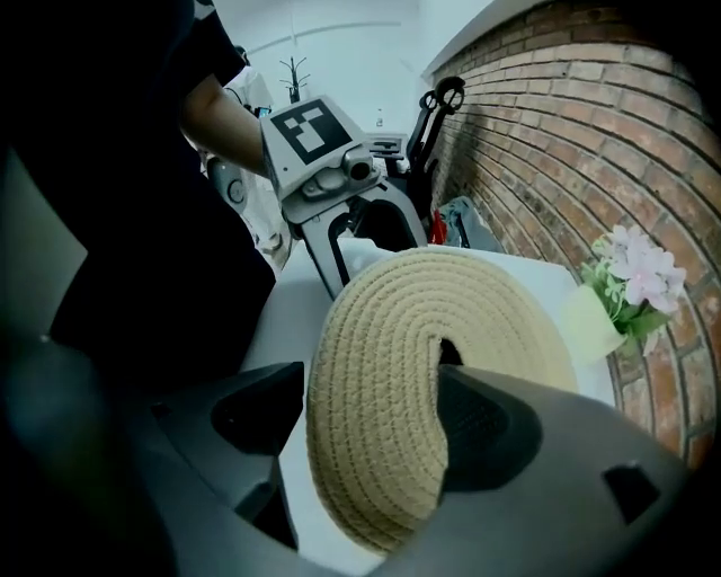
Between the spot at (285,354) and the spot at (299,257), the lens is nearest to the spot at (285,354).
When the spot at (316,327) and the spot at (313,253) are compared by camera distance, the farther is the spot at (316,327).
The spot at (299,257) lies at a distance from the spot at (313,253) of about 18.4 cm.
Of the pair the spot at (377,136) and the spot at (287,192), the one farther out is the spot at (377,136).
